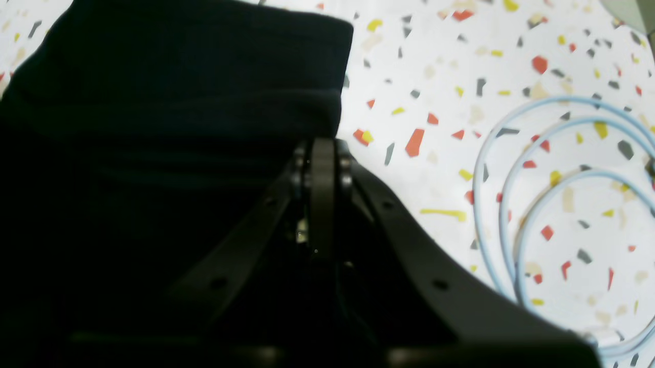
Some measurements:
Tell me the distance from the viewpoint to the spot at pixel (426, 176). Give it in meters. I'd estimate 0.176 meters.
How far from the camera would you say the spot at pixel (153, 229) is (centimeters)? Around 15.0 centimeters.
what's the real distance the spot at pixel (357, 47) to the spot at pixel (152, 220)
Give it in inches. They're about 6.5 inches apart.
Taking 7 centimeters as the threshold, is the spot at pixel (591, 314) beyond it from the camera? Yes.
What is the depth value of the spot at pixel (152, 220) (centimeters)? 15.1 centimeters, roughly.
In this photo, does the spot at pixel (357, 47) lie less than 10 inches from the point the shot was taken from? Yes.
